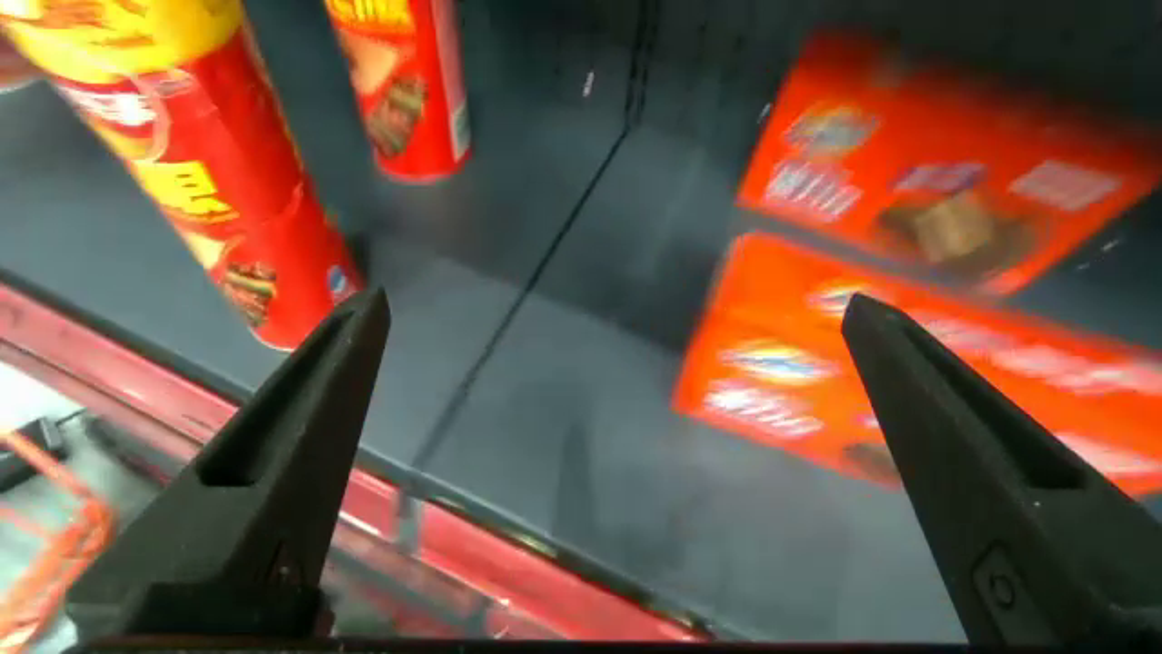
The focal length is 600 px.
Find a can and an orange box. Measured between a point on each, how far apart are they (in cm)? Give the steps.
Can: at (396, 33), depth ≈ 31.6 cm
Orange box: at (957, 173), depth ≈ 35.0 cm
Offset in the image plane ≈ 32.5 cm
Depth offset = 35.0 − 31.6 = 3.4 cm
Total distance = √(offset in the image plane² + depth offset²) = √(32.5² + 3.4²) = 32.7 cm
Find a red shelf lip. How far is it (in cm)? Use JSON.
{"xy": [131, 389], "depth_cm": 34.0}
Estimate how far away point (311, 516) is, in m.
0.087
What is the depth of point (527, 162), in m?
0.416
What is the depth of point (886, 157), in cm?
35.7
